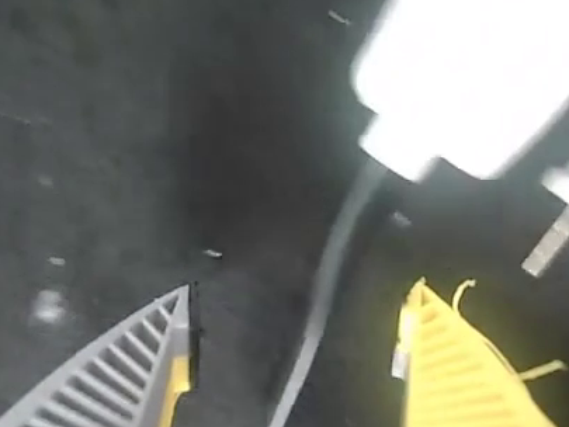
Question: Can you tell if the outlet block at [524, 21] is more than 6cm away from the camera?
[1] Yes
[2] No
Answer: [1] Yes

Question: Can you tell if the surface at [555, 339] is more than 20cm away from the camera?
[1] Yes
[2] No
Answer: [2] No

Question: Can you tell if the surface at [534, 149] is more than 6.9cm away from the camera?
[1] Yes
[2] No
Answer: [1] Yes

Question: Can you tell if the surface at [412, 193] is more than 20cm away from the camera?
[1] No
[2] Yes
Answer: [1] No

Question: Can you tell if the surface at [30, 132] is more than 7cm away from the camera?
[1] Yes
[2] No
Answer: [1] Yes

